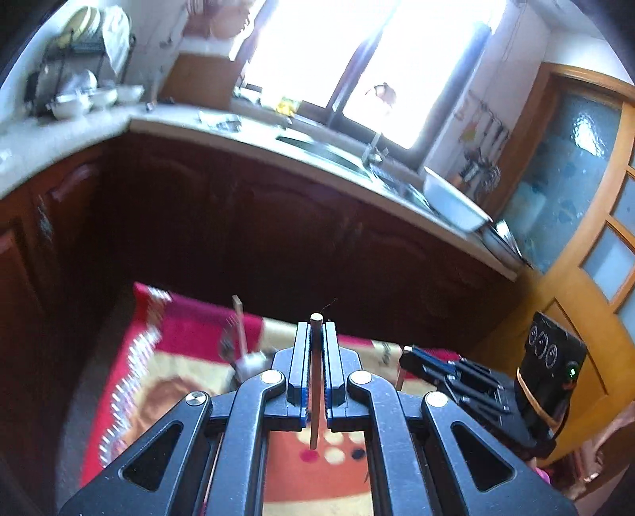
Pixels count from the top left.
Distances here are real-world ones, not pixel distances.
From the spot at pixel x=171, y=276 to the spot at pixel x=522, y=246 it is 173 cm.
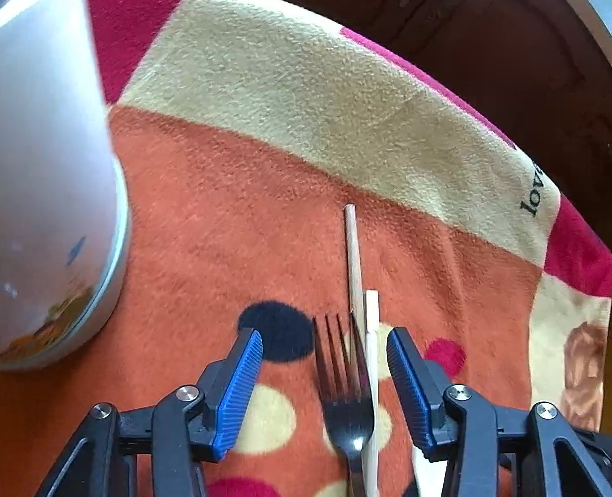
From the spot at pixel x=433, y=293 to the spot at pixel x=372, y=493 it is 12 cm.
